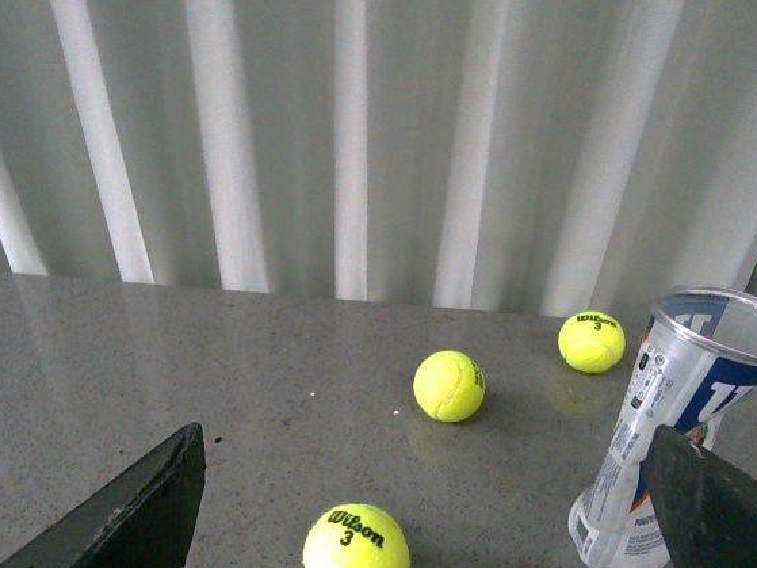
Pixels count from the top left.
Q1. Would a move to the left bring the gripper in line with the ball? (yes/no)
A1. Yes

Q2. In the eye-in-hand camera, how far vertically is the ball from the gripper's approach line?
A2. 211 mm down

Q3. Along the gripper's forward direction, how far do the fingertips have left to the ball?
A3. 136 mm

